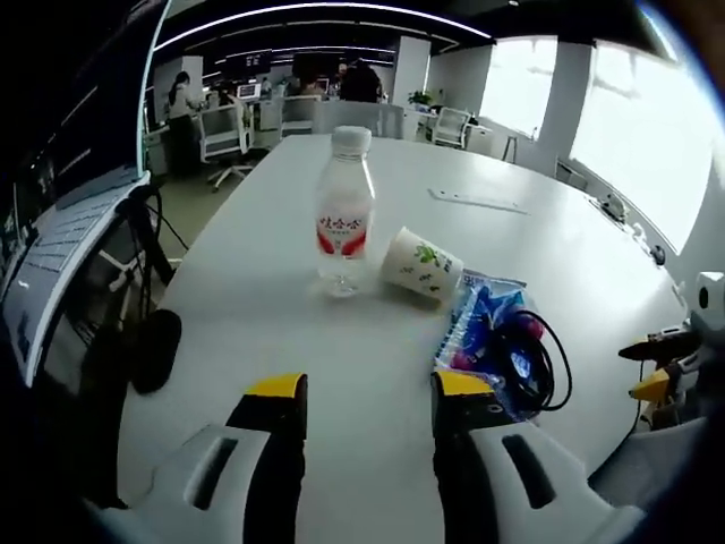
**Question:** Check whether the distance from the camera to the bottle @ (343, 215) is below 40 cm.
(a) No
(b) Yes
**Answer:** (b)

**Question:** Measure how much further back the spot at (452, 227) is relative to the cup @ (420, 264).
(a) 30.4 cm
(b) 16.7 cm
**Answer:** (b)

**Question:** Range to the table @ (341, 340)?
(a) 12.4 cm
(b) 22.7 cm
(c) 6.8 cm
**Answer:** (b)

**Question:** The spot at (380, 280) — depth?
(a) 15.3 cm
(b) 29.2 cm
**Answer:** (b)

**Question:** What's the camera's distance to the spot at (517, 298)?
(a) 23.2 cm
(b) 8.0 cm
(c) 13.6 cm
(d) 4.7 cm
**Answer:** (a)

**Question:** Check which of the spot at (435, 84) and the spot at (386, 346) is farther from the camera.
(a) the spot at (435, 84)
(b) the spot at (386, 346)
**Answer:** (a)

**Question:** i need the depth for the spot at (401, 391)
(a) 13.4 cm
(b) 19.3 cm
**Answer:** (b)

**Question:** What's the distance from my viewpoint to the spot at (296, 192)?
(a) 21.8 cm
(b) 94.8 cm
(c) 45.5 cm
(d) 197.6 cm
**Answer:** (c)

